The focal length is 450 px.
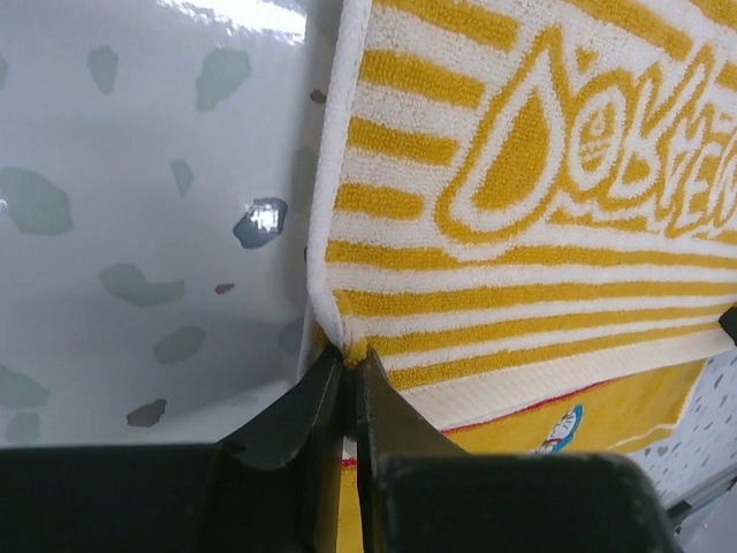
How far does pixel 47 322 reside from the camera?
0.103 metres

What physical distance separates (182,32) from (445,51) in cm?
6.6

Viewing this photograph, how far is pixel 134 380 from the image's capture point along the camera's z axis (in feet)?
0.394

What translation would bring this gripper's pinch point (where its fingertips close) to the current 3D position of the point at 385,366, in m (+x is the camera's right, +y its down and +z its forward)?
(0.011, 0.006, 0.012)

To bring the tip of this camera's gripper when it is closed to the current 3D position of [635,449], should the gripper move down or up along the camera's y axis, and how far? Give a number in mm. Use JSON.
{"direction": "down", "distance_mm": 110}

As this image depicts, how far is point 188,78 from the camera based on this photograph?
9.5 cm

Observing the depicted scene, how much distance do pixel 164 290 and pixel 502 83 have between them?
0.113m

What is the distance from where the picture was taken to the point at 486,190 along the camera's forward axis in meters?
0.150

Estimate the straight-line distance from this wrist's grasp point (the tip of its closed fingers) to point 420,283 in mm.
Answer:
33

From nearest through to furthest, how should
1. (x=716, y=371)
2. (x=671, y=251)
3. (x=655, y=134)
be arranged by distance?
(x=655, y=134) < (x=671, y=251) < (x=716, y=371)

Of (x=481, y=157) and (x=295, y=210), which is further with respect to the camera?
(x=481, y=157)

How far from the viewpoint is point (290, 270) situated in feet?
0.424

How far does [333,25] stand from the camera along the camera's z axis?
105 millimetres

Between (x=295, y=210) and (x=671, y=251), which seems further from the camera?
(x=671, y=251)

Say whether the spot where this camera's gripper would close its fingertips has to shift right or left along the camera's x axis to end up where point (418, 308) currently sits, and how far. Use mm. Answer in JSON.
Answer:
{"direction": "right", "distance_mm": 23}

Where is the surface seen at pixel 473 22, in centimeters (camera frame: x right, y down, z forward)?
(2.6, -6.9, 12.0)

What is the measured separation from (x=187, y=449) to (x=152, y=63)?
3.43 inches

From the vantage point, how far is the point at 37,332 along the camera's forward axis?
103mm

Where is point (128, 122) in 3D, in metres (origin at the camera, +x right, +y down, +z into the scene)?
(-0.052, -0.033, 0.093)

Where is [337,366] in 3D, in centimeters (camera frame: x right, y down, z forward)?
(-1.0, 2.3, 12.0)

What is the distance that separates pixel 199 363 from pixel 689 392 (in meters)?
0.383

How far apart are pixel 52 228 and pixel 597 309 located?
221 mm

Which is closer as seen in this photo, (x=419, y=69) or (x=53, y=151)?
(x=53, y=151)

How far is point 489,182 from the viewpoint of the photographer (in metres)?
0.150

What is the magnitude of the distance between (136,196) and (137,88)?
23 mm

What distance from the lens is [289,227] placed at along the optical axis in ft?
0.404

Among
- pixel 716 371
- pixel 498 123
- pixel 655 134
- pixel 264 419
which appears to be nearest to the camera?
pixel 264 419
